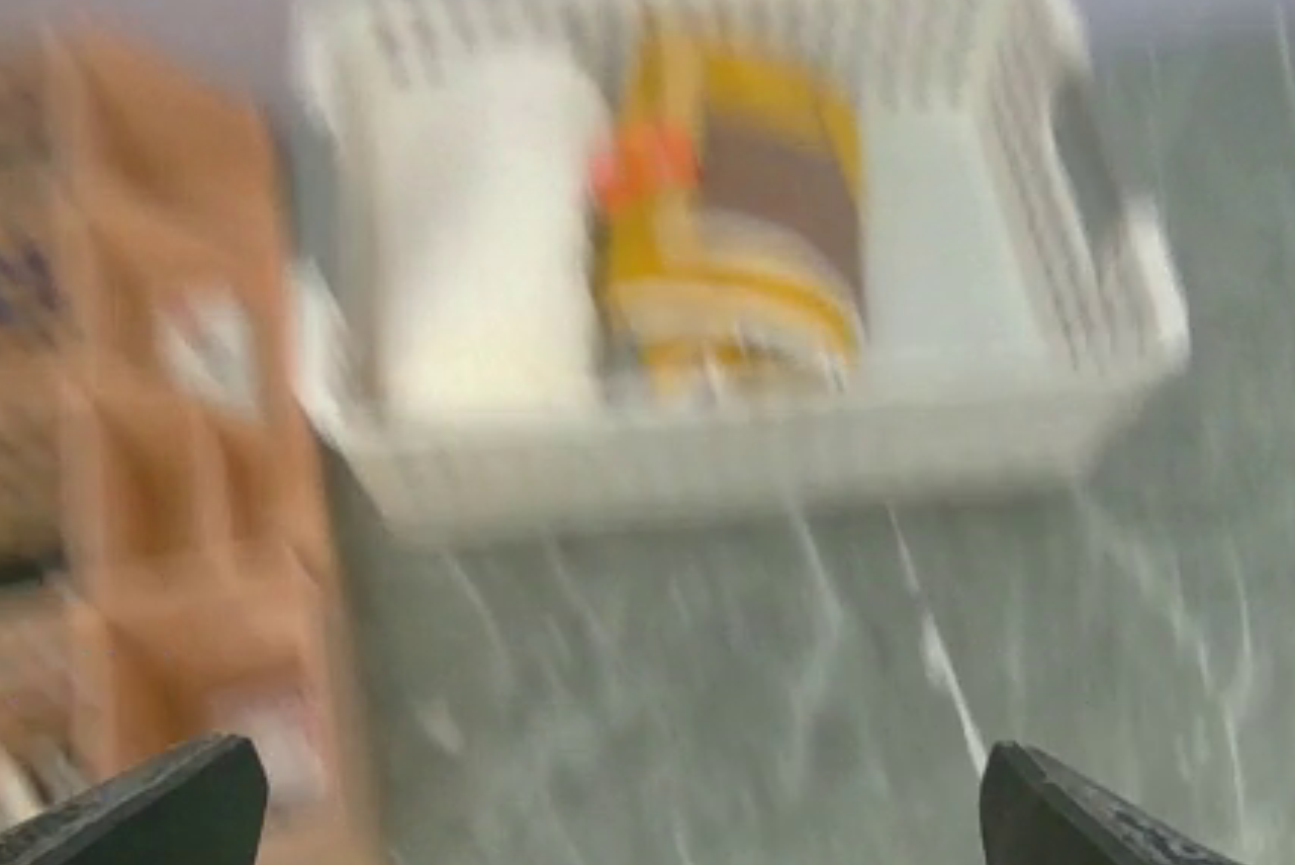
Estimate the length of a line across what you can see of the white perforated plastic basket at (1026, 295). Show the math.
True size ≈ 29.9 cm
Opposite edges: (303, 257), (1154, 209)
Size in pixels = √((1154 − 303)² + (257 − 209)²) = 852 px
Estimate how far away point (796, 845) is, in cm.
44.1
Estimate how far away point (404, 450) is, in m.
0.435
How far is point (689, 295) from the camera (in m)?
0.473
